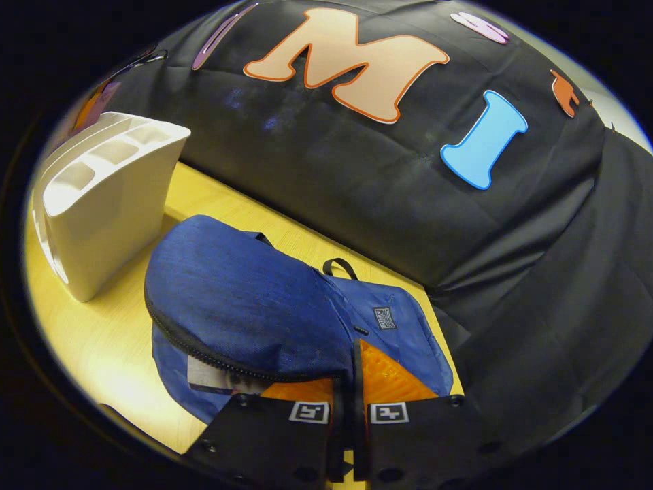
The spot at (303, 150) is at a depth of 17.5 inches.
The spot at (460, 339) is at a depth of 25.6 inches.
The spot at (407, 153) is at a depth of 16.1 inches.
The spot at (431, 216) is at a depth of 19.0 inches.
